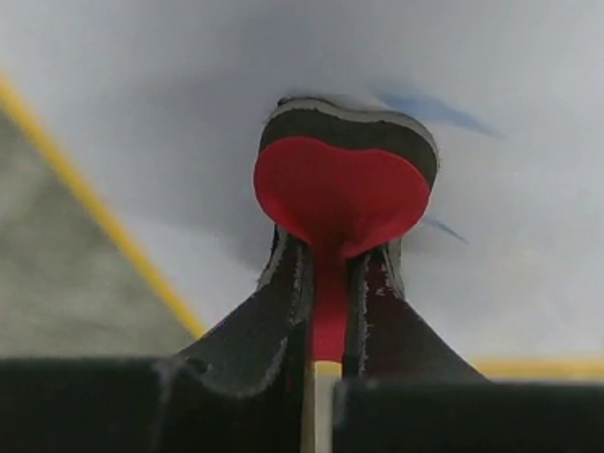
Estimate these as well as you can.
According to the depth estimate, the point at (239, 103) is 14.7 cm from the camera.
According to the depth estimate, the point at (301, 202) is 13.1 cm from the camera.
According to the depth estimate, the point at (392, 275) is 12.0 cm from the camera.
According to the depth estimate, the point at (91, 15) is 14.2 cm from the camera.
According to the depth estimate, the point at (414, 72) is 12.9 cm from the camera.
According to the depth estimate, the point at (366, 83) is 13.5 cm from the camera.
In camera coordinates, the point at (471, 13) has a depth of 11.7 cm.
